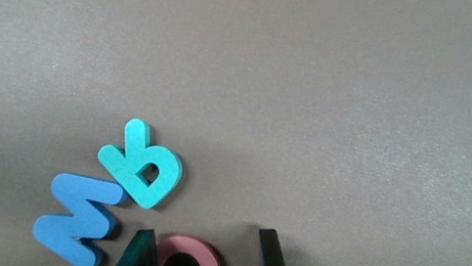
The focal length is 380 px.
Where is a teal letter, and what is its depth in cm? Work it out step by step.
Position in the image: (143, 166)
Edge pixels: (120, 185), (161, 146)
Apparent size = √((161 − 120)² + (185 − 146)²) = 57 px
Real size ≈ 2.4 cm
Depth = focal length × real size / apparent size = 380 × 2.4 / 57 = 16.0 cm
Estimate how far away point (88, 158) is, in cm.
17.3
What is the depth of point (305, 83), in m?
0.173
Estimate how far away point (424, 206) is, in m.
0.163
